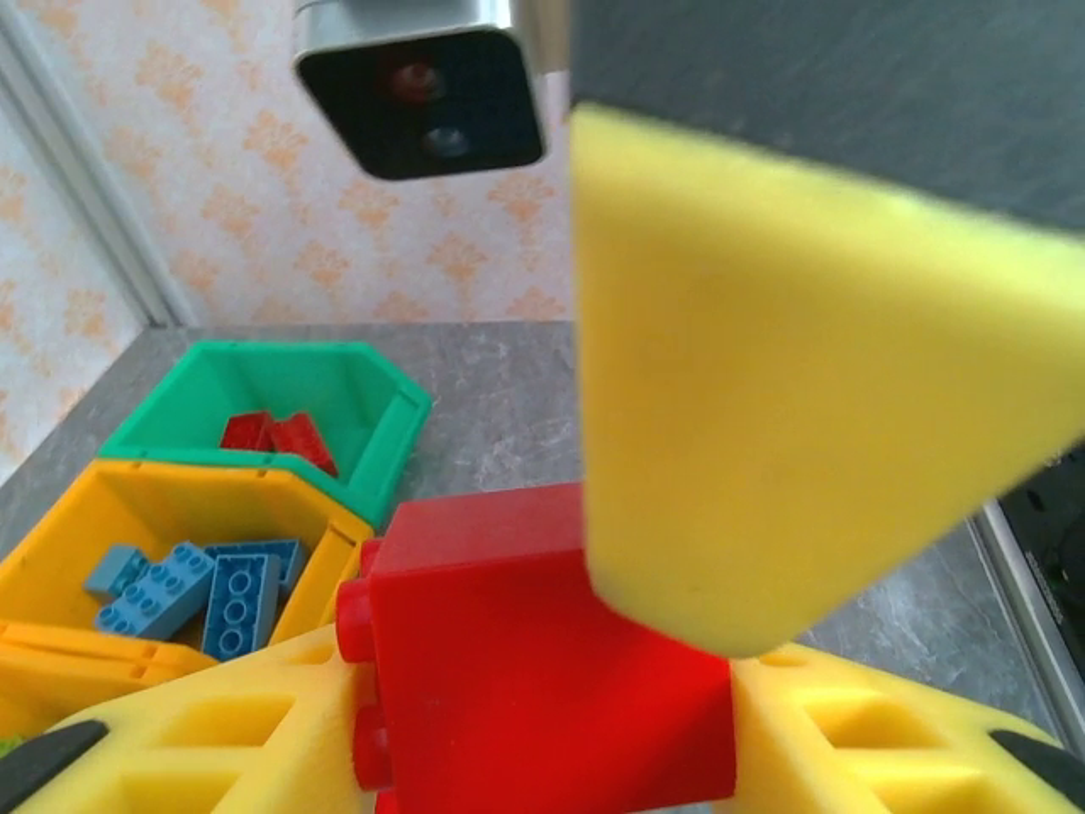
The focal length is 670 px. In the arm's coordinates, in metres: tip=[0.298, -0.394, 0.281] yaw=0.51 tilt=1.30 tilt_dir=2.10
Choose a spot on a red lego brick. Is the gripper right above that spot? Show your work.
Red lego brick: pixel (543, 662)
Spot straight below the gripper: (542, 655)
Gap right in the image ≈ 0.002 m
Gap up in the image ≈ -0.011 m
Image right, in the arm's axes = (cos(yaw), sin(yaw)) = (cos(0.51), sin(0.51)) = (0.873, 0.488)
Image up, in the arm's axes = (-sin(yaw), cos(yaw)) = (-0.488, 0.873)
Move = gap right · image right + gap up · image up = 0.002 · (0.873, 0.488) + (-0.011) · (-0.488, 0.873) = (0.007, -0.009) m
Target = tip + move = (0.298, -0.394) + (0.007, -0.009) = (0.305, -0.403) m
Distance to move = √(0.007² + (-0.009)²) = 0.011 m
Lined up (within 0.02 m)? 0.011 < 0.02, so yes
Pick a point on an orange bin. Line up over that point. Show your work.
Orange bin: pixel (68, 509)
Spot straight below the gripper: (542, 655)
Gap right in the image ≈ -0.305 m
Gap up in the image ≈ 0.207 m
Image right, in the arm's axes = (cos(yaw), sin(yaw)) = (cos(0.51), sin(0.51)) = (0.873, 0.488)
Image up, in the arm's axes = (-sin(yaw), cos(yaw)) = (-0.488, 0.873)
Move = gap right · image right + gap up · image up = -0.305 · (0.873, 0.488) + 0.207 · (-0.488, 0.873) = (-0.367, 0.032) m
Target = tip + move = (0.298, -0.394) + (-0.367, 0.032) = (-0.069, -0.362) m
Distance to move = √((-0.367)² + 0.032²) = 0.368 m
Lined up before moving (within 0.02 m)? 0.368 ≥ 0.02, so no
